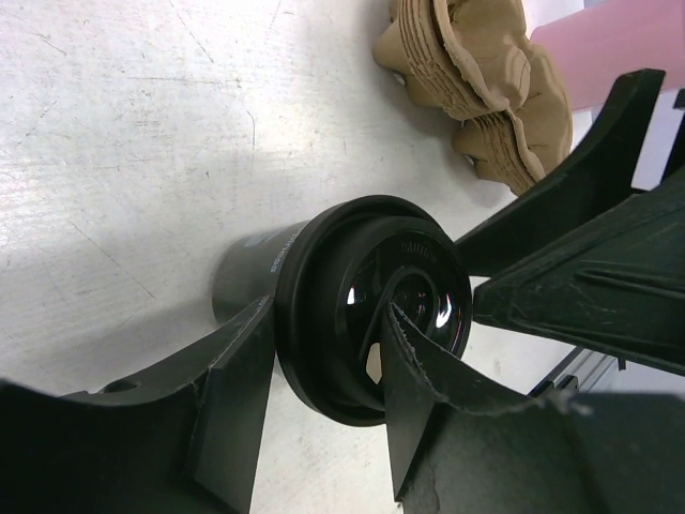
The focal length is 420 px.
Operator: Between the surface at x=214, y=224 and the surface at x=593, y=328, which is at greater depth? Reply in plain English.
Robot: Depth comparison of the surface at x=214, y=224 and the surface at x=593, y=328: the farther is the surface at x=214, y=224.
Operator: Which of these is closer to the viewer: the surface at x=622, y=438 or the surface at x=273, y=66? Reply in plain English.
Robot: The nearer to the camera, of the surface at x=622, y=438 and the surface at x=273, y=66, is the surface at x=622, y=438.
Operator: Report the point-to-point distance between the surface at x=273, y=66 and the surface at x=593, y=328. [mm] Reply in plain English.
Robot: The direct distance between the surface at x=273, y=66 and the surface at x=593, y=328 works out to 206 mm.
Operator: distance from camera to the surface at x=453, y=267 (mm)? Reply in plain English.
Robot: The camera sees the surface at x=453, y=267 at a depth of 166 mm.
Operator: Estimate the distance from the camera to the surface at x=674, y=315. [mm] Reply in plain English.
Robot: Measured from the camera, the surface at x=674, y=315 is 134 mm away.
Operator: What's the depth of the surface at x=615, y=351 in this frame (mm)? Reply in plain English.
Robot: Along the camera's viewing axis, the surface at x=615, y=351 is 134 mm out.
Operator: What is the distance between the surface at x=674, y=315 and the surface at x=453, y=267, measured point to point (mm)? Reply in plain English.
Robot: The distance of the surface at x=674, y=315 from the surface at x=453, y=267 is about 72 mm.
